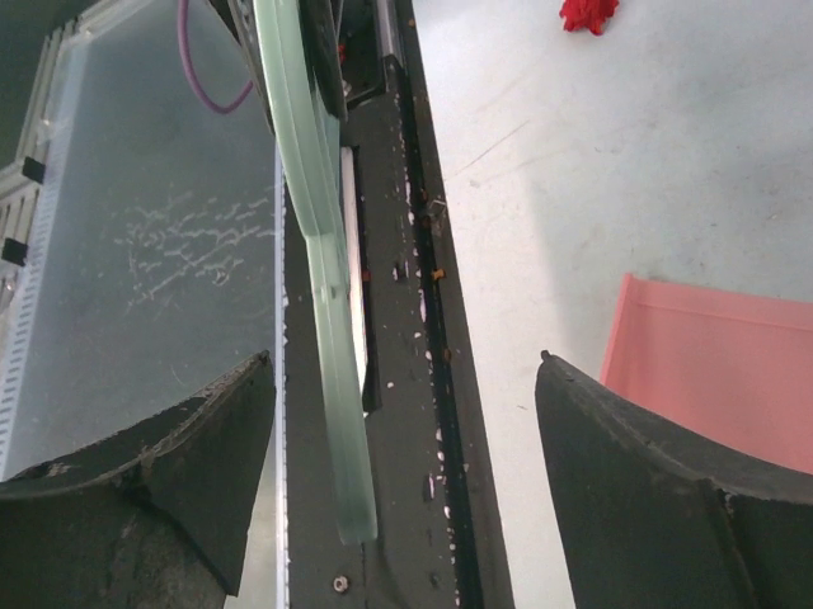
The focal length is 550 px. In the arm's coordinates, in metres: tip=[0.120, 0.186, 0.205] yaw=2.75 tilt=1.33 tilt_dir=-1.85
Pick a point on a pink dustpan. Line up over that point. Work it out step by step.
Pink dustpan: at (804, 381)
Going straight down, the gripper lands at: (557, 456)
Error right in the image ≈ 0.127 m
Error up in the image ≈ 0.029 m
Image right, in the arm's axes = (cos(yaw), sin(yaw)) = (cos(2.75), sin(2.75)) = (-0.924, 0.382)
Image up, in the arm's axes = (-sin(yaw), cos(yaw)) = (-0.382, -0.924)
Move = error right × image right + error up × image up = 0.127 × (-0.924, 0.382) + 0.029 × (-0.382, -0.924) = (-0.128, 0.022) m
Goal = tip + move = (0.120, 0.186) + (-0.128, 0.022) = (-0.008, 0.208) m
Distance to move = √((-0.128)² + 0.022²) = 0.130 m
Lined up before the move (within 0.02 m)? 0.130 ≥ 0.02, so no
